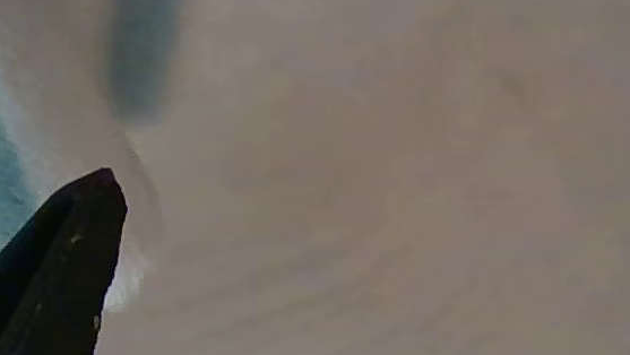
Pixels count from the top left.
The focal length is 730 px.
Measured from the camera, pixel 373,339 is 30.4 centimeters away.
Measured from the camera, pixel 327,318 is 30.8 centimeters away.
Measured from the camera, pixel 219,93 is 36.1 centimeters away.
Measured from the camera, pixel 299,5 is 39.5 centimeters away.
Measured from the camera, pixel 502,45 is 39.4 centimeters away.
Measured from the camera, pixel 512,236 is 33.3 centimeters away.
